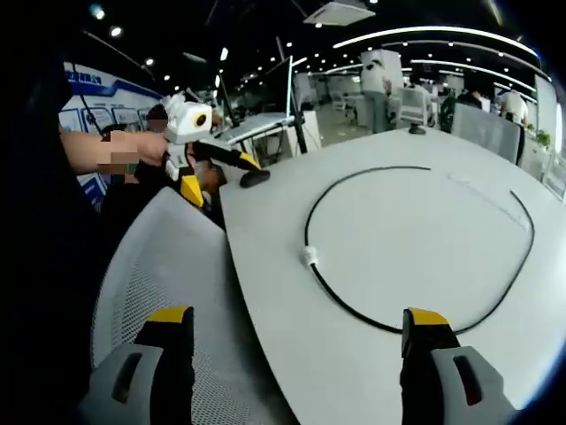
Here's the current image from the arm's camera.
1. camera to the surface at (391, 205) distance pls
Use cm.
35
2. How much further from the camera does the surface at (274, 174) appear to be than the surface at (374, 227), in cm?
27
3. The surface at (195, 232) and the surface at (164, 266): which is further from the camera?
surface at (195, 232)
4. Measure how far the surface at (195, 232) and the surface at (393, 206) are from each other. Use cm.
40
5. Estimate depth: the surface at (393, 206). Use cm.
35
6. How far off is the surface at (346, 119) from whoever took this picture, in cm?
426
